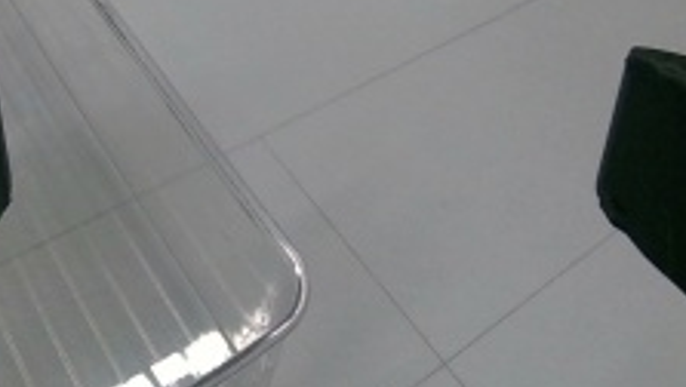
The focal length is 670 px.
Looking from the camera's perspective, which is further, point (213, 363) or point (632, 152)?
point (213, 363)

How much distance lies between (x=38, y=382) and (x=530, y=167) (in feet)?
0.56

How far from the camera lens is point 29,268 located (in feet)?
0.60

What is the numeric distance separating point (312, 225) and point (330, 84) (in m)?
0.06

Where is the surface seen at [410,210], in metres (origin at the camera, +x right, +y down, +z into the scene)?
(0.021, 0.005, 0.221)

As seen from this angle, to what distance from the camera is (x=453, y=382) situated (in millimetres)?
193

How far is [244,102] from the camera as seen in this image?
23.3cm

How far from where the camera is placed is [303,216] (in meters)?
0.21

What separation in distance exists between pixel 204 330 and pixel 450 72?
5.40 inches

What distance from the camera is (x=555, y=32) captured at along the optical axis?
0.28 meters

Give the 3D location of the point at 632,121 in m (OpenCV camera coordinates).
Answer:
(0.037, -0.010, 0.091)

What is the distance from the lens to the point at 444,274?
0.21 metres

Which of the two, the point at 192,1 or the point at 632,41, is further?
the point at 632,41

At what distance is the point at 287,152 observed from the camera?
0.23 metres

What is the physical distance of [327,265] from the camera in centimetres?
20.4

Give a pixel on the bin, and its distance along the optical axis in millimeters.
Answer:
(90, 216), 197 millimeters

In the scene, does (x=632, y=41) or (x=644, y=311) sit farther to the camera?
(x=632, y=41)

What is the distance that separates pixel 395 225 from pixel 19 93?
13.5 cm
